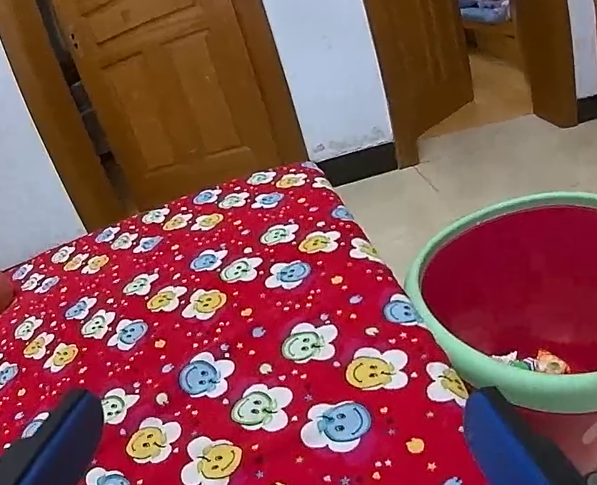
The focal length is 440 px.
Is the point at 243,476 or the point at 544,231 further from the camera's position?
the point at 544,231

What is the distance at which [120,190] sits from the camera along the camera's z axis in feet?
6.839

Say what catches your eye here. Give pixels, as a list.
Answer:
- scraps (537,361)

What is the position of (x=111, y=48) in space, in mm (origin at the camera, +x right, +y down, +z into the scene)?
(-808, -864, 1670)

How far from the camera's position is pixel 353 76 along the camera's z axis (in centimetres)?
157.0

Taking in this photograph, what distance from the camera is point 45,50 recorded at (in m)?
1.451

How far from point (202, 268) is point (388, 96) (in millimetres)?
1426

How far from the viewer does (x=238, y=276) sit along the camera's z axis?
377 millimetres

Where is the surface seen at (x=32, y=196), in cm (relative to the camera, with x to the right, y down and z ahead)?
(-111.4, -21.0, 159.6)

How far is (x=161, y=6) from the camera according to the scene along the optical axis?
156.3cm

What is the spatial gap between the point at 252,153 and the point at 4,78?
110.7 cm

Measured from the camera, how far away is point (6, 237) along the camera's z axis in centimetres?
166.6

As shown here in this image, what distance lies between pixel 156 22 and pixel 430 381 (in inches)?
71.81

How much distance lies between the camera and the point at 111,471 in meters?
0.227

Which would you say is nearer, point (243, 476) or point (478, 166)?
point (243, 476)

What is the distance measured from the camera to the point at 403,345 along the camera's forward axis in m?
0.265

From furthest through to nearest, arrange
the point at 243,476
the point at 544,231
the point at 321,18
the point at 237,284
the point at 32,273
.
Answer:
the point at 321,18, the point at 32,273, the point at 544,231, the point at 237,284, the point at 243,476

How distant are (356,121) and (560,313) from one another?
4.445ft
